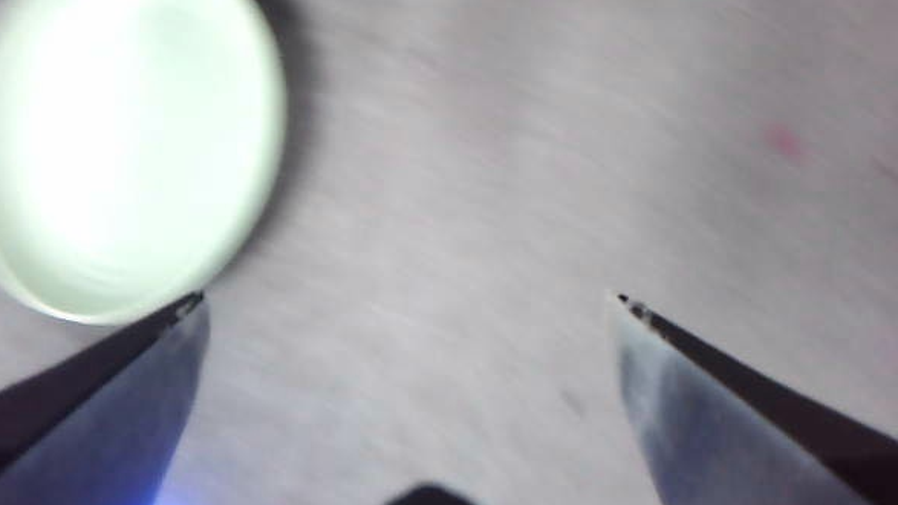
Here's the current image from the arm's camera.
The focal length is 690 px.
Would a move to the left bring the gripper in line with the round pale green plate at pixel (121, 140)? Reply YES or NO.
YES.
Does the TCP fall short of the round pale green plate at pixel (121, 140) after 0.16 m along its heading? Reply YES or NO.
YES.
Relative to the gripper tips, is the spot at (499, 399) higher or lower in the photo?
Lower.
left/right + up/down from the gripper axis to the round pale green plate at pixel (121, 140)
0.166 m to the left / 0.048 m down.
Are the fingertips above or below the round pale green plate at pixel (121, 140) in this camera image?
Below.
